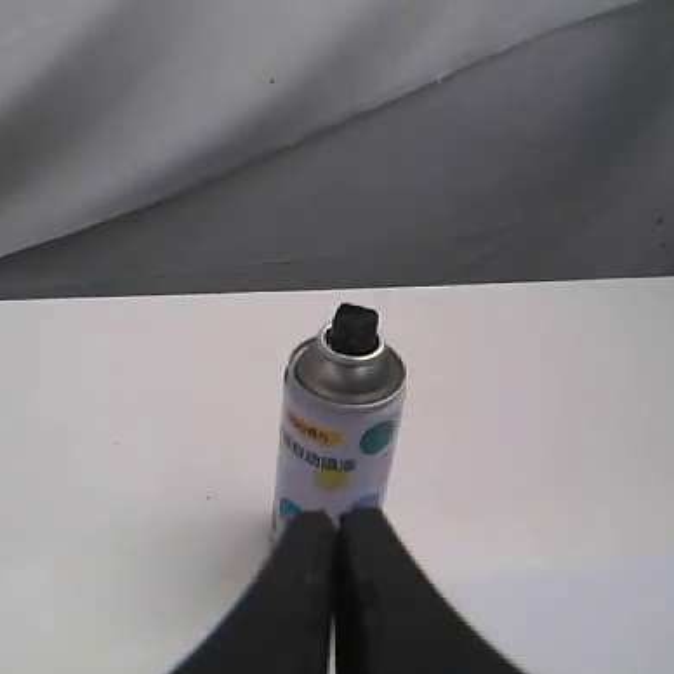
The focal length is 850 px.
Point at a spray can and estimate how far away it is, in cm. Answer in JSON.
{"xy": [344, 377], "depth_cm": 38.9}
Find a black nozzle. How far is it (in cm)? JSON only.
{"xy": [353, 337], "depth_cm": 38.5}
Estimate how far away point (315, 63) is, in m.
0.871
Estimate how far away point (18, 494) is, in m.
0.504
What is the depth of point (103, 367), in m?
0.599
